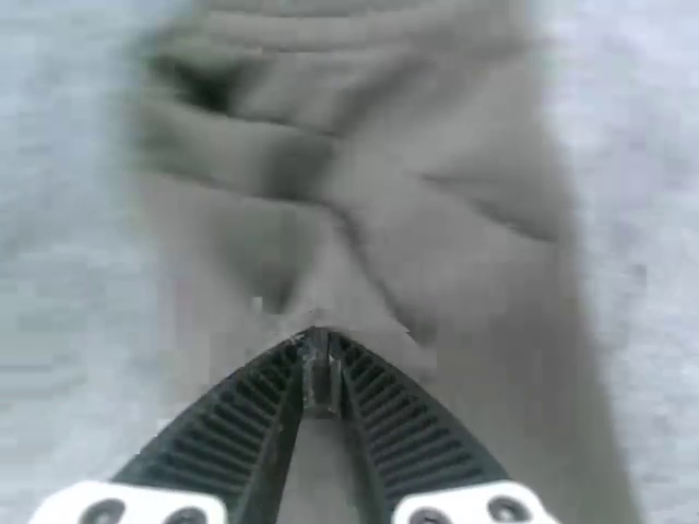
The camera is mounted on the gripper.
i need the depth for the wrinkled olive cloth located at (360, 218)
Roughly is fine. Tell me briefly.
136 millimetres or so.

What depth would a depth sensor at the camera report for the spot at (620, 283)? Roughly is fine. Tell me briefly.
Roughly 158 millimetres.

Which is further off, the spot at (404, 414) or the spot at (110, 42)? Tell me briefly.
I think the spot at (110, 42).

